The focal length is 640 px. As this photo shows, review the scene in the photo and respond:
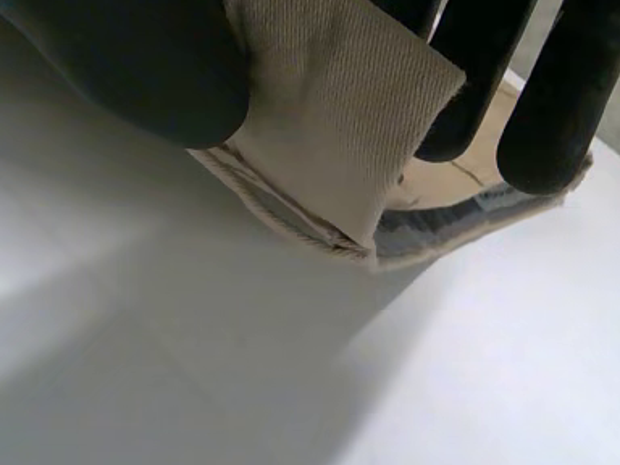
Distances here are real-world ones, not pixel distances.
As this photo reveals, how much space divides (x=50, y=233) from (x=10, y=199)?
1.6 cm

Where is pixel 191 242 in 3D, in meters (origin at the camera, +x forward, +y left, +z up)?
(0.210, 0.038, -0.003)

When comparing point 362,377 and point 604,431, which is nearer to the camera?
point 362,377

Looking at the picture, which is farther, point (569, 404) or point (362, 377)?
point (569, 404)

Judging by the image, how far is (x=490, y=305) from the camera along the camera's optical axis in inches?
10.59

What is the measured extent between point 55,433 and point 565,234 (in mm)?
306

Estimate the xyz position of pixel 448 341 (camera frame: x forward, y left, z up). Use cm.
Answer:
(23.7, -5.1, -4.0)

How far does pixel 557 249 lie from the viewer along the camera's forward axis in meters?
0.348

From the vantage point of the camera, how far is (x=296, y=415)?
0.185m

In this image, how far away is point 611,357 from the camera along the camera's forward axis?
0.949 ft

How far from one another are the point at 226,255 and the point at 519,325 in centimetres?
13.3

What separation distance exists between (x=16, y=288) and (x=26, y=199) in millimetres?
33

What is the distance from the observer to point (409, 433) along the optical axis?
199 mm

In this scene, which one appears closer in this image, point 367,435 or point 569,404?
point 367,435

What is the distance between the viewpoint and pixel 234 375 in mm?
184

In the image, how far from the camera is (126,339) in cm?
17.6

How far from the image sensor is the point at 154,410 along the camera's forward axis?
0.166 meters

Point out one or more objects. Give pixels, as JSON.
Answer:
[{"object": "cloth", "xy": [333, 100]}]
